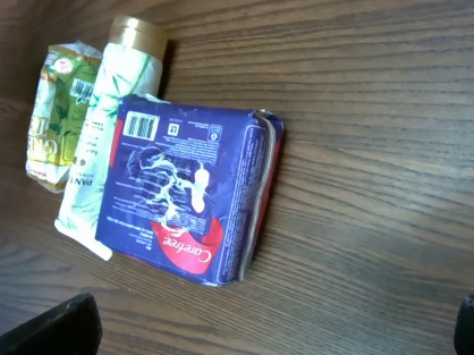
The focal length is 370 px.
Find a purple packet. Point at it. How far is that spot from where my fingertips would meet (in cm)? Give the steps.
Where the fingertips would meet: pixel (274, 314), depth: about 9.5 cm
Purple packet: pixel (194, 153), depth: about 25.4 cm
Forward = object depth - fingertip depth = 25.4 - 9.5 = 15.9 cm
Right of the fingertips: about -5.6 cm
Down from the fingertips: about -5.3 cm
Total distance = sqrt(forward^2 + right^2 + down^2) = sqrt(15.9^2 + (-5.6)^2 + (-5.3)^2) = 17.7 cm
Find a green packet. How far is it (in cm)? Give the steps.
Position in the image: (68, 73)
Edge pixels: (39, 182), (77, 42)
Apparent span = sqrt((77 - 39)^2 + (182 - 42)^2) = 145 px
Physical span: about 13.4 cm
Depth = focal length * physical span / apparent span = 370 * 13.4 / 145 = 34.2 cm
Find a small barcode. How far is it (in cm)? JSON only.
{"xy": [141, 124], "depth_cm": 27.3}
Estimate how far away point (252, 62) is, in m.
0.309
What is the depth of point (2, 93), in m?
0.444
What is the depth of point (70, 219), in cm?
31.2
